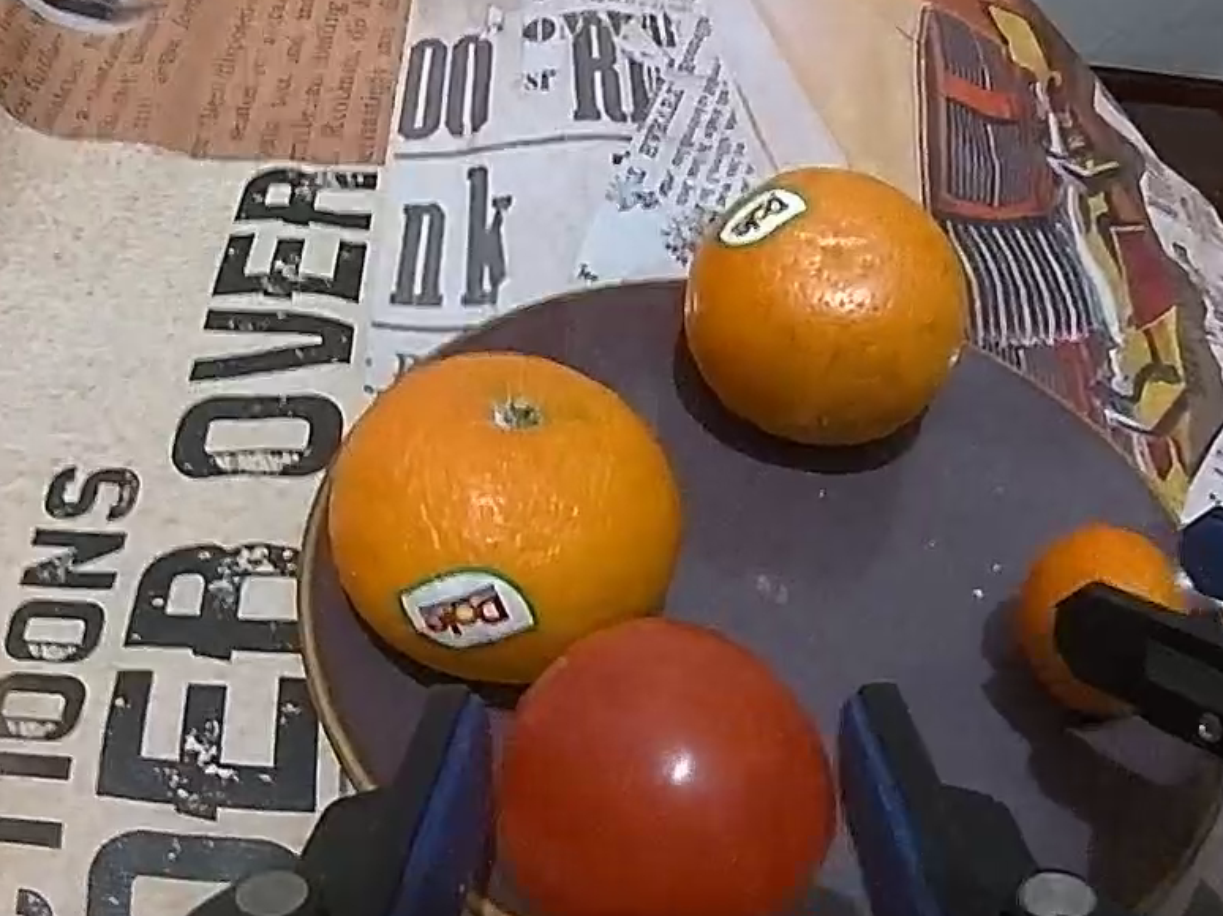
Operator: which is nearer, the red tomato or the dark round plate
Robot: The red tomato.
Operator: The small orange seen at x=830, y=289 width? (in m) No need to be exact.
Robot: 0.07 m.
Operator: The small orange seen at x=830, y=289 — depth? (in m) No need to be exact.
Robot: 0.21 m.
